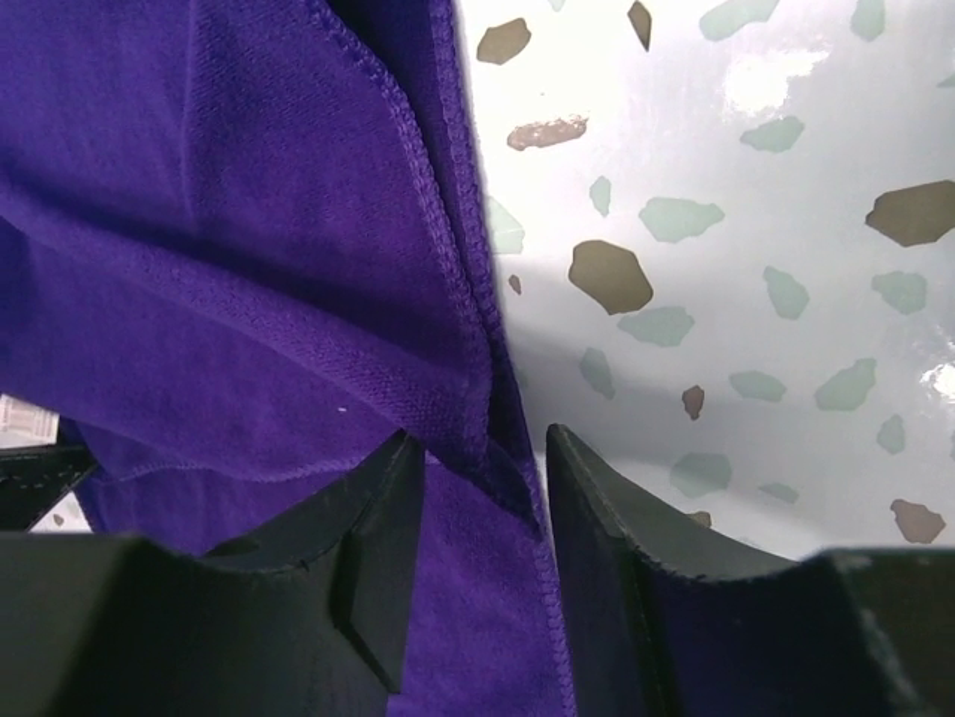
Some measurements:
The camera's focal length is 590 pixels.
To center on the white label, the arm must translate left.
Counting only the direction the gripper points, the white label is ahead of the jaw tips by nine centimetres.
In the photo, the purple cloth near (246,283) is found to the left of the gripper.
